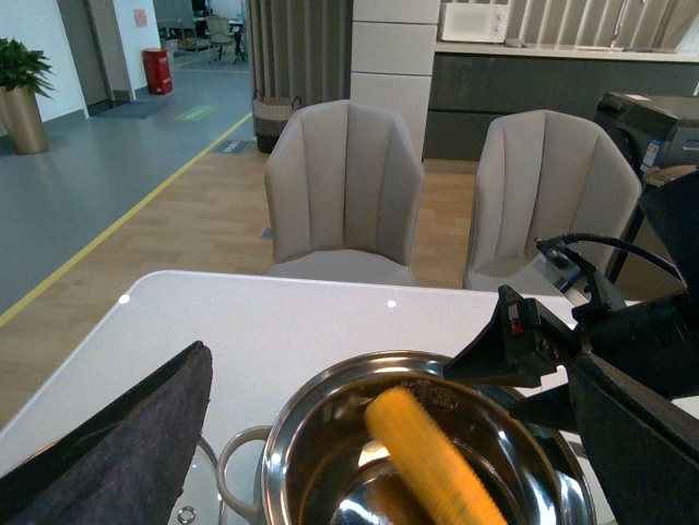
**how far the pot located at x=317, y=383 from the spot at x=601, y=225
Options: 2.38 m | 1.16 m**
1.16 m

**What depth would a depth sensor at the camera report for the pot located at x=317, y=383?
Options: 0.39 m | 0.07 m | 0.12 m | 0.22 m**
0.39 m

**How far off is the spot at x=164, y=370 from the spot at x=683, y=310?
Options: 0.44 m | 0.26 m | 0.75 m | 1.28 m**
0.26 m

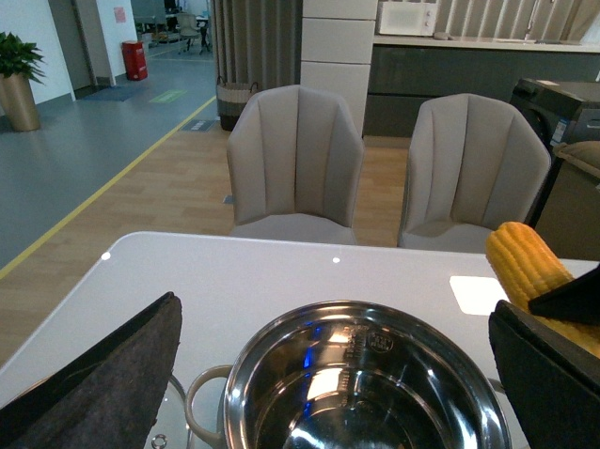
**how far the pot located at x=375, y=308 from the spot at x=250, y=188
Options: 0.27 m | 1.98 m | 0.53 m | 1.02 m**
1.02 m

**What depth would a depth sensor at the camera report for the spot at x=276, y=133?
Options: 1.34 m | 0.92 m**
1.34 m

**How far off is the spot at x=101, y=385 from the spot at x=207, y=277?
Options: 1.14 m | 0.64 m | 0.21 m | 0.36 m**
0.64 m

